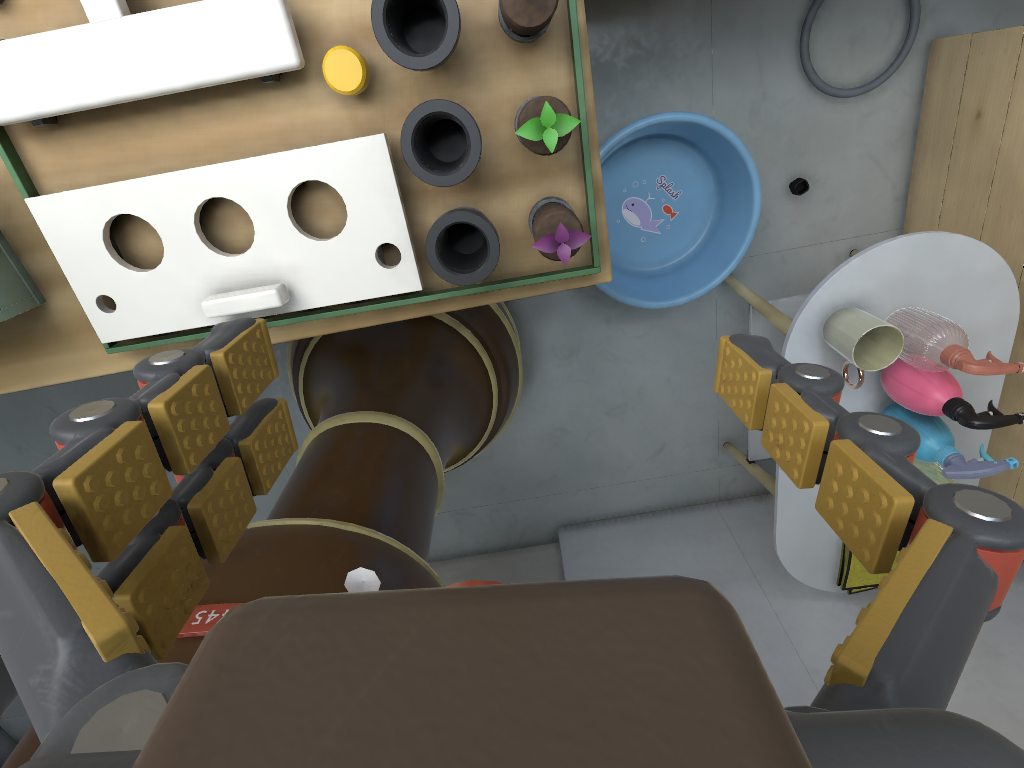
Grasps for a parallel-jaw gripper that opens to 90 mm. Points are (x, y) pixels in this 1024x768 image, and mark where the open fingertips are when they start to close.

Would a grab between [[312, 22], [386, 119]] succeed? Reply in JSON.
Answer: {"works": true}

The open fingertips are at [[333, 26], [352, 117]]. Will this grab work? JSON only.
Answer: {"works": true}

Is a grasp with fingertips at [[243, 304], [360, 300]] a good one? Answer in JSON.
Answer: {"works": false, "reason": "finger_hits_object"}

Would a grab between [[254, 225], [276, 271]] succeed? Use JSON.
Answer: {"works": false, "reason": "misses"}

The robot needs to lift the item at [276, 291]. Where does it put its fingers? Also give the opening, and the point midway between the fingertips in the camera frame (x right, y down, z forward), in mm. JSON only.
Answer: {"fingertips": [[240, 273], [258, 317]], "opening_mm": 36, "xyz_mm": [-201, -67, 420]}

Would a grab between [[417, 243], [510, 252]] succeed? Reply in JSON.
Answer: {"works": true}

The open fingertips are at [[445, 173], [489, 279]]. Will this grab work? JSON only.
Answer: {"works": false, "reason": "blocked"}

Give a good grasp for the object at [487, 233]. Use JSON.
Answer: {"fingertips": [[416, 225], [512, 253]]}

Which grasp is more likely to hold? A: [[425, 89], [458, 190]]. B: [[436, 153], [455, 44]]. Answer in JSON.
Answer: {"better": "A", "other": "blocked"}

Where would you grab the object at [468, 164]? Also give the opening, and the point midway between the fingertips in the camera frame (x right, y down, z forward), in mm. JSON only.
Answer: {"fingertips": [[416, 87], [471, 190]], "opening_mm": 74, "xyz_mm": [-46, -167, 379]}

